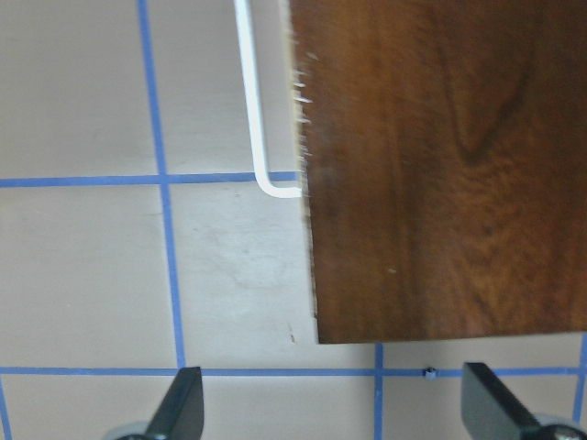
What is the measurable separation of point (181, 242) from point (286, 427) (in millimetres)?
268

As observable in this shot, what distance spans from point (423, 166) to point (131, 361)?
44.0 cm

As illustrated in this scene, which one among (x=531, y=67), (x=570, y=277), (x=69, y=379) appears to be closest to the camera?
(x=531, y=67)

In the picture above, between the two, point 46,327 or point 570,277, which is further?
point 46,327

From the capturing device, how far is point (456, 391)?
1.687 feet

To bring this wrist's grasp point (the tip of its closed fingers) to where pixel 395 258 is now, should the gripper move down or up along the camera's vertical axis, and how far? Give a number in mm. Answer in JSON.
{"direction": "up", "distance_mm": 35}

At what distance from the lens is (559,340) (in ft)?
1.64

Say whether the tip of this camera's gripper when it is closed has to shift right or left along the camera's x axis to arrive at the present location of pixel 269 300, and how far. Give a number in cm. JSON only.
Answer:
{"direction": "left", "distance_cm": 4.4}

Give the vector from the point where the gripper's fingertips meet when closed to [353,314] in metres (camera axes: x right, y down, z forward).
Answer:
(0.025, 0.003, 0.115)

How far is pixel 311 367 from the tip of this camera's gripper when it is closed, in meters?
0.38

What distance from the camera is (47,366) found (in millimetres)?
531

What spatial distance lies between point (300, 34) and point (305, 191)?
8.9 centimetres

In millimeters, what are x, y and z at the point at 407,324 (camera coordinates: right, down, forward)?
(72, 67, 275)

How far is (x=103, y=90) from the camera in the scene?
458 mm

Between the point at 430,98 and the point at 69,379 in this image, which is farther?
the point at 69,379

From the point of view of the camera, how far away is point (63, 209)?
0.49 meters

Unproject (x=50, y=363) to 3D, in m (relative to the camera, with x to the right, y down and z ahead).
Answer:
(-0.306, 0.177, 0.530)

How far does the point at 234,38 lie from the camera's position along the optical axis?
441 millimetres

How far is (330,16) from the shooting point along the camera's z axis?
23.6 centimetres

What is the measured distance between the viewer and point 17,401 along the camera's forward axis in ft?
1.79

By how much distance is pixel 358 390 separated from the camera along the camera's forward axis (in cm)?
51.9

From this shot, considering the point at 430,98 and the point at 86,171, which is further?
the point at 86,171

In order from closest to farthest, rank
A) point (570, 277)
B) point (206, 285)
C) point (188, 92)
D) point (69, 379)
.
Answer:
point (570, 277) → point (188, 92) → point (206, 285) → point (69, 379)

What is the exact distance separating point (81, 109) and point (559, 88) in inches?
17.59

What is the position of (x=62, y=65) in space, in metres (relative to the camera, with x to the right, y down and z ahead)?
(-0.250, -0.168, 0.455)

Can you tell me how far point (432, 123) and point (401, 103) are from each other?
2.2 cm

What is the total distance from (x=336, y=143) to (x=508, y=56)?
0.350 feet
